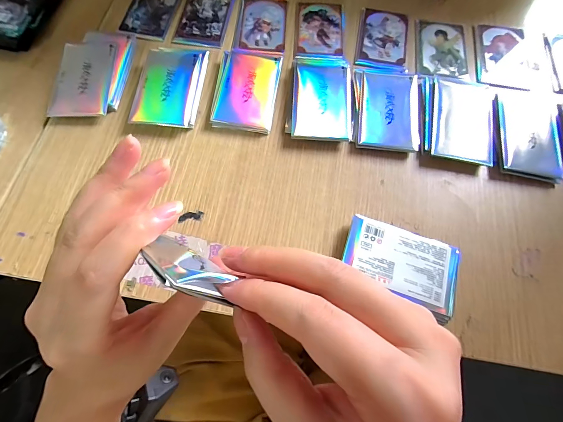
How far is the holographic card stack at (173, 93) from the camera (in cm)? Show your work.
Edge pixels: (178, 48), (160, 126)
Real span ≈ 8.4 cm
Apparent span = √((178 - 160)² + (126 - 48)²) = 80 px
Focal length ≈ 300 px
Distance = focal length × real span / apparent span = 300 × 8.4 / 80 = 31.5 cm
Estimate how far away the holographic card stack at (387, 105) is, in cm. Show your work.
Edge pixels: (387, 71), (387, 150)
Real span ≈ 8.3 cm
Apparent span = 150 - 71 = 79 px
Distance = focal length × real span / apparent span = 300 × 8.3 / 79 = 31.5 cm
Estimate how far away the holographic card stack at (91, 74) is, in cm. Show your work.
Edge pixels: (47, 116), (134, 40)
Real span ≈ 12.6 cm
Apparent span = √((134 - 47)² + (116 - 40)²) = 116 px
Distance = focal length × real span / apparent span = 300 × 12.6 / 116 = 32.6 cm
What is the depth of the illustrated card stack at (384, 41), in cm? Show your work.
Edge pixels: (381, 10), (381, 66)
Real span ≈ 6.8 cm
Apparent span = 66 - 10 = 56 px
Distance = focal length × real span / apparent span = 300 × 6.8 / 56 = 36.4 cm
